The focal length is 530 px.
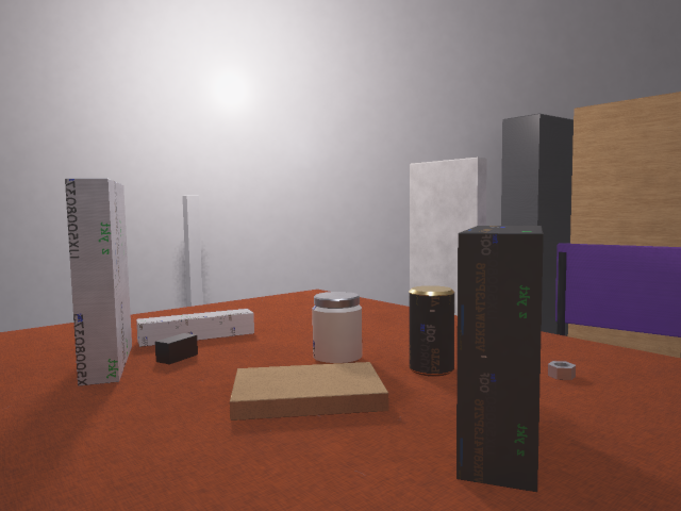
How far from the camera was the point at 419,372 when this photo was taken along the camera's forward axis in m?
0.76

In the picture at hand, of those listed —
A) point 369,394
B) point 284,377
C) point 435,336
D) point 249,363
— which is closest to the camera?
point 369,394

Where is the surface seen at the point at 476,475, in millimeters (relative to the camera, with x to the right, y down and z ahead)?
(119, 193, 465)

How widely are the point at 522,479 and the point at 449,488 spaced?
0.205 ft

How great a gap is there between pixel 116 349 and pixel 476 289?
20.97 inches

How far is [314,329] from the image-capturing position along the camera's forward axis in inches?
32.43

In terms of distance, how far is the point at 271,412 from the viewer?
2.010ft

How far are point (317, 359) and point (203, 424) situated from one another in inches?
9.97

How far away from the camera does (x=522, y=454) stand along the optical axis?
17.68 inches

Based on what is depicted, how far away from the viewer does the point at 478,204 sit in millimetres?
1844

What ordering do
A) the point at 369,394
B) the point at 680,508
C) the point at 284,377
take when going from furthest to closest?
the point at 284,377, the point at 369,394, the point at 680,508

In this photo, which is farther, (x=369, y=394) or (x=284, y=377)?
(x=284, y=377)

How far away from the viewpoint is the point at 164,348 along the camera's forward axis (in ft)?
2.73

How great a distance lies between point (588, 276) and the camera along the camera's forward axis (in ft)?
5.98

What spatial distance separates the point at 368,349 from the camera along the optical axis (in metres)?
0.90

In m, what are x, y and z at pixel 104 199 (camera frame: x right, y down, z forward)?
(-0.323, -0.077, 0.724)

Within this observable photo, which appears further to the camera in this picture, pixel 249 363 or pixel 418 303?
pixel 249 363

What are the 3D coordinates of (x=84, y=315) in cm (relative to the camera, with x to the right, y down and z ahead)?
(-35.3, 8.3, 72.9)

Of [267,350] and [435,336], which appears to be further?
[267,350]

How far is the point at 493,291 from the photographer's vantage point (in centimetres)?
44.5

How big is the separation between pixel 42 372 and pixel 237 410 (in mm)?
386

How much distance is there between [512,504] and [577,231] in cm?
252.2

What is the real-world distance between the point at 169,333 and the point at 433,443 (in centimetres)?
58.1
